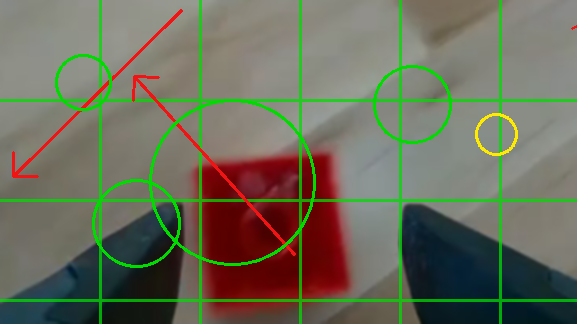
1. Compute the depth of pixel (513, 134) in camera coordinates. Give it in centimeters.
15.1cm
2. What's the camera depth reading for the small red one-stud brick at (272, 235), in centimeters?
11.6cm
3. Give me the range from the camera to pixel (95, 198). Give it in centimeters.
12.4cm
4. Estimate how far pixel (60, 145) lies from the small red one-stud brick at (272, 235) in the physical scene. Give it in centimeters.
5.8cm
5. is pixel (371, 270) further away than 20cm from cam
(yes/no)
no
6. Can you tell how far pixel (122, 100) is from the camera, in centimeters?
12.8cm
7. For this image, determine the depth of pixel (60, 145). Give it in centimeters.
12.4cm
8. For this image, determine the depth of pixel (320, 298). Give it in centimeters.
13.4cm
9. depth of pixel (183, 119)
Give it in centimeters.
13.1cm
